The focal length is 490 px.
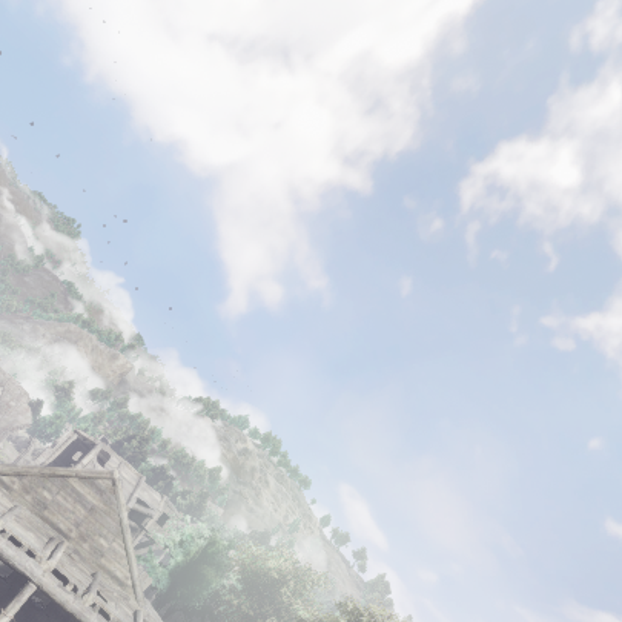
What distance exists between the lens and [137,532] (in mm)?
39295

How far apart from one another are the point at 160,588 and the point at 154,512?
10.2 m

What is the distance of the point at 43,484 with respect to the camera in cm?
1920

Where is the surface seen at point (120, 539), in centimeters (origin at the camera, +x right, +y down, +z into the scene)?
(-798, 956, 1965)

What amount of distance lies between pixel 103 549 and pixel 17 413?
181 ft

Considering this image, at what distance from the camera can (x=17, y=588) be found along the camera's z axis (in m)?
17.4

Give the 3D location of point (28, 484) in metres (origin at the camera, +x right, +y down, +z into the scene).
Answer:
(-11.52, 7.10, 18.99)

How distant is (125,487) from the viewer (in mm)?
37456

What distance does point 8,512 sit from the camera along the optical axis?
17.2 meters

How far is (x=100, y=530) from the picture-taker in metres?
19.5

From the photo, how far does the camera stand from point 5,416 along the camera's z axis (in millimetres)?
63338

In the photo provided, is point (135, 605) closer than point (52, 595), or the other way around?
point (52, 595)

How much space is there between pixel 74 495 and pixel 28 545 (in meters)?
3.13

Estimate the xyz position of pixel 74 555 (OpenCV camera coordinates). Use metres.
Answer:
(-9.47, 9.76, 18.68)

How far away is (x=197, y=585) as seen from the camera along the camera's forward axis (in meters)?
29.0

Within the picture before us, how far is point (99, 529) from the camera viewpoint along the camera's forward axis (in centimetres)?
1948

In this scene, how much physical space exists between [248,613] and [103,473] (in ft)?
50.9

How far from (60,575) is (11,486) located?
4000mm

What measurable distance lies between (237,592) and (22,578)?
1516 cm
